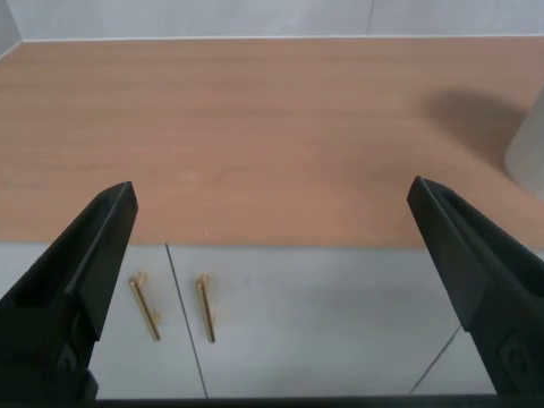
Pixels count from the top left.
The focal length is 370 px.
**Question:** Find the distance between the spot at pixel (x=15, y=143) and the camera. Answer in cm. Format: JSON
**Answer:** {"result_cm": 51.2}

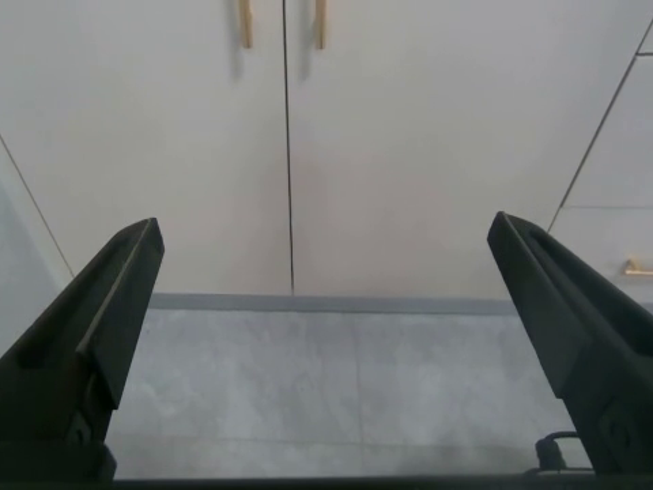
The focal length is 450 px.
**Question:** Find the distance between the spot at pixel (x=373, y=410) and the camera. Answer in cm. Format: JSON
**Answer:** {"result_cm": 82.5}

